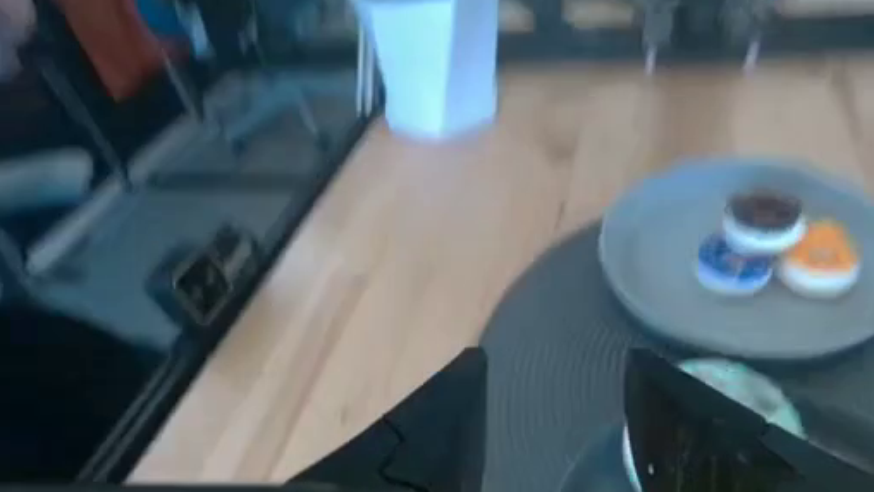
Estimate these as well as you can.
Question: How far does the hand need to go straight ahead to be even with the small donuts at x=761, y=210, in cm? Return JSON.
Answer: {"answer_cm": 26.5}

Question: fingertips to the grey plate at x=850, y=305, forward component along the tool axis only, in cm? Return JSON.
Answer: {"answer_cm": 22.2}

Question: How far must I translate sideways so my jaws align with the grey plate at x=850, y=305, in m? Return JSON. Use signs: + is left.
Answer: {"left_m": -0.202}

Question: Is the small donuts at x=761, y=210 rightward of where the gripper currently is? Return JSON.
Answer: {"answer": true}

